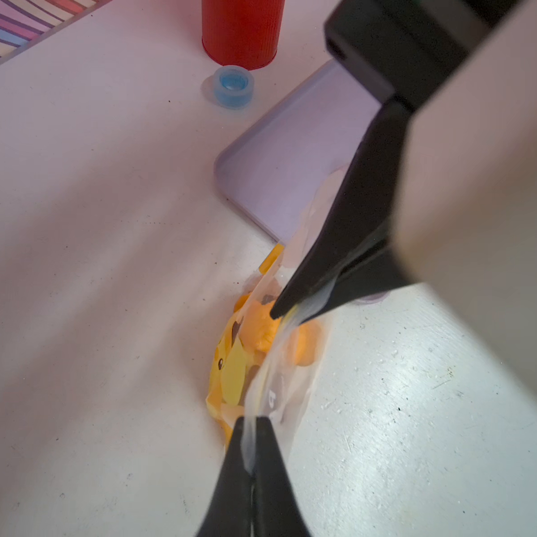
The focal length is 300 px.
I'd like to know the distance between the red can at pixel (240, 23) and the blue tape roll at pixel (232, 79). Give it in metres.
Best guess: 0.059 metres.
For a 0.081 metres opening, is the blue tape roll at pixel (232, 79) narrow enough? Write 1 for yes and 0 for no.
1
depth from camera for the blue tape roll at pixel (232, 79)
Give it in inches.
It's 15.0 inches away.
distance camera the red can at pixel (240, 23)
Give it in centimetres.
Around 36.6 centimetres.
